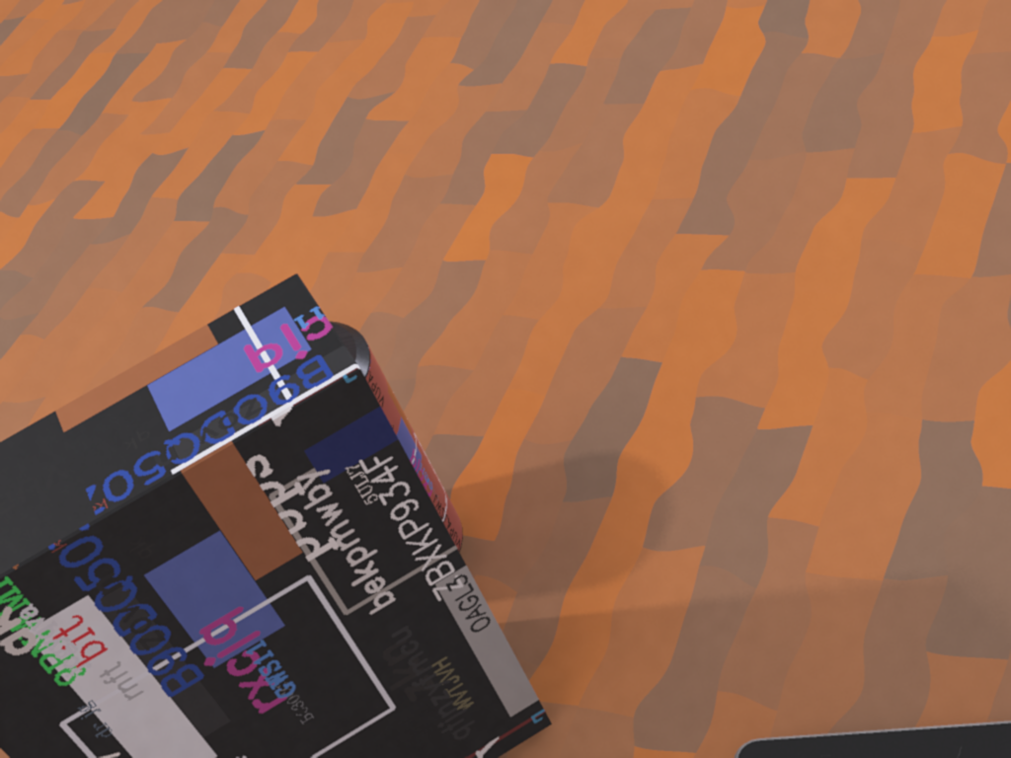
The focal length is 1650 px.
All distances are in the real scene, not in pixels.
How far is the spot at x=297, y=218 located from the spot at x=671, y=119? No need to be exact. about 224 millimeters
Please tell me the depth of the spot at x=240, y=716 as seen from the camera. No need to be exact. about 581 millimeters
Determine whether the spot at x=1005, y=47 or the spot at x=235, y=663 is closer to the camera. the spot at x=235, y=663
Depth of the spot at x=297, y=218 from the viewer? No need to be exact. about 962 millimeters
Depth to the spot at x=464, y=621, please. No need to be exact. about 603 millimeters
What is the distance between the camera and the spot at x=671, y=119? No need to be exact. about 913 millimeters
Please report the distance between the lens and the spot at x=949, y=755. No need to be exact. about 584 millimeters
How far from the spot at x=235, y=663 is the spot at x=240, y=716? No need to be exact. about 26 millimeters
